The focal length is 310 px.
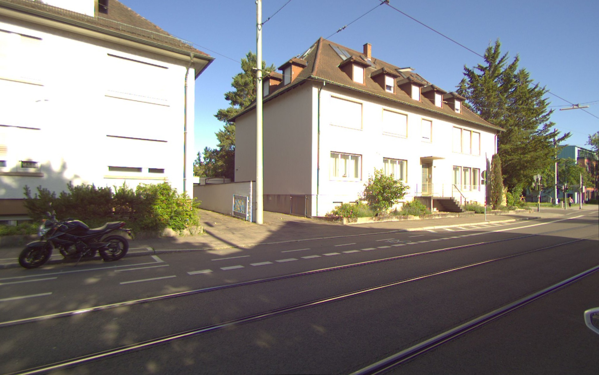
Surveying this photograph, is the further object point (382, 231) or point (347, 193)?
point (347, 193)

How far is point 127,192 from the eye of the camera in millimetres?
10364

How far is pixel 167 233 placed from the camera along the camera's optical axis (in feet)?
35.8

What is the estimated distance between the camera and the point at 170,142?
12836mm

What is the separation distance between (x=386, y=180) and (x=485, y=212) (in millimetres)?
11849

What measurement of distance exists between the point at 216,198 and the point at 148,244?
9524mm

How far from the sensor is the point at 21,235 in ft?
28.6

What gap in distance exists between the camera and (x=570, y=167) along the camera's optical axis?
2434 inches

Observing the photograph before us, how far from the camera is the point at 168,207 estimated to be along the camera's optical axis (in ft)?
36.4

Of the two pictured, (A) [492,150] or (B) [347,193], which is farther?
(A) [492,150]

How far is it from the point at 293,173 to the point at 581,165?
72480mm

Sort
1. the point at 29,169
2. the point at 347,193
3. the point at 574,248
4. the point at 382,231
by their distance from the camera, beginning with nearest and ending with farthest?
the point at 574,248 → the point at 29,169 → the point at 382,231 → the point at 347,193

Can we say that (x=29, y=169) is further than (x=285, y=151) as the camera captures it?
No

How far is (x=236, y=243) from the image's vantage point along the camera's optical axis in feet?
32.8

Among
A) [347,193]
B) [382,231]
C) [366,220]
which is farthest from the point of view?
[347,193]

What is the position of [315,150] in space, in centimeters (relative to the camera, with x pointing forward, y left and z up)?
(1718, -78, 210)

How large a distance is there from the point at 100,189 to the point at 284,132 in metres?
11.4

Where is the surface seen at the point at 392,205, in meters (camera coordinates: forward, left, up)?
(21.02, -6.16, -1.02)

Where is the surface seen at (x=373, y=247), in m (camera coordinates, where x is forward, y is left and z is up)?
(8.98, -2.11, -1.60)

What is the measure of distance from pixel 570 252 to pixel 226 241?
9793mm

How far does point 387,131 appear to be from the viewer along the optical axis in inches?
825

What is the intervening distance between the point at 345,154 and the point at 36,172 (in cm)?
1472

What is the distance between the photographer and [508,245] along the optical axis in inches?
356
